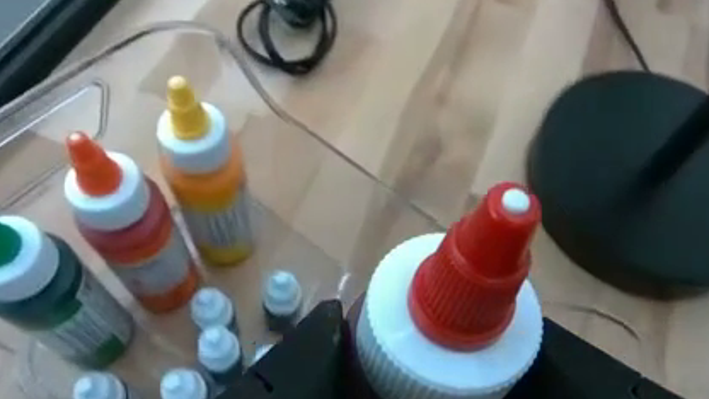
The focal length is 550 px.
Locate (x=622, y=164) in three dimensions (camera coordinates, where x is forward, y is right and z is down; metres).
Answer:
(0.317, 0.158, -0.020)

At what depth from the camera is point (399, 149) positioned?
348 millimetres

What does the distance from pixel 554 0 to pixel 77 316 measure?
39.2cm

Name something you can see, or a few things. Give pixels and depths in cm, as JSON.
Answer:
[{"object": "green-capped", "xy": [34, 278], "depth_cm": 19.6}, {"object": "yellow-capped bottle", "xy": [205, 178], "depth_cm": 22.9}, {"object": "red-capped food coloring bottle", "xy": [450, 323], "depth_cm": 7.6}, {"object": "orange-capped", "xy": [125, 229], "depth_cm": 21.4}]

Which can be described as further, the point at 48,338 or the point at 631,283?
the point at 631,283

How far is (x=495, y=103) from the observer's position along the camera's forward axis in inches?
14.62

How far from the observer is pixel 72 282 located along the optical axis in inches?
8.39

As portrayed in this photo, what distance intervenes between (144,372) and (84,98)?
0.180m

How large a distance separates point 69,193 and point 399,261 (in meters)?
0.163

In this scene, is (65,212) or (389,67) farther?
(389,67)

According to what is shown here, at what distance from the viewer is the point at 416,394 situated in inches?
3.08

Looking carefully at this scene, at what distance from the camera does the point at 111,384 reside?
9.13 inches

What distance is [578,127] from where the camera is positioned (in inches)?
12.97

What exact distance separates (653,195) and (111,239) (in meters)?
0.281

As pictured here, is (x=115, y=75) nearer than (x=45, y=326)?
No

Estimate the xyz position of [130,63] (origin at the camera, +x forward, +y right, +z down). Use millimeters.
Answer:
(370, -144, -87)

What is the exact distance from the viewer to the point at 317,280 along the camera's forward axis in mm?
300

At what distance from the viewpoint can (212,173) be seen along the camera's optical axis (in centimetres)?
22.9
